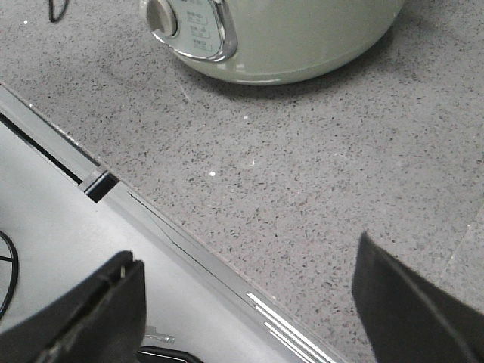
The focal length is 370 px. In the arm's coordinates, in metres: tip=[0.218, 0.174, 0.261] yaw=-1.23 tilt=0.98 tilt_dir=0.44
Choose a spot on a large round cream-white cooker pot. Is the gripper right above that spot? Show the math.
Large round cream-white cooker pot: at (249, 41)
Going straight down, the gripper lands at: (284, 355)
Gap right in the picture ≈ -0.004 m
Gap up in the picture ≈ 0.207 m
Picture right, in the arm's axes = (cos(yaw), sin(yaw)) = (cos(-1.23), sin(-1.23)) = (0.334, -0.942)
Picture up, in the arm's axes = (-sin(yaw), cos(yaw)) = (0.942, 0.334)
Move = gap right × picture right + gap up × picture up = -0.004 × (0.334, -0.942) + 0.207 × (0.942, 0.334) = (0.194, 0.073) m
New position = tip + move = (0.218, 0.174) + (0.194, 0.073) = (0.412, 0.247) m
Distance to move = √(0.194² + 0.073²) = 0.207 m
Lined up (within 0.02 m)? 0.207 ≥ 0.02, so no
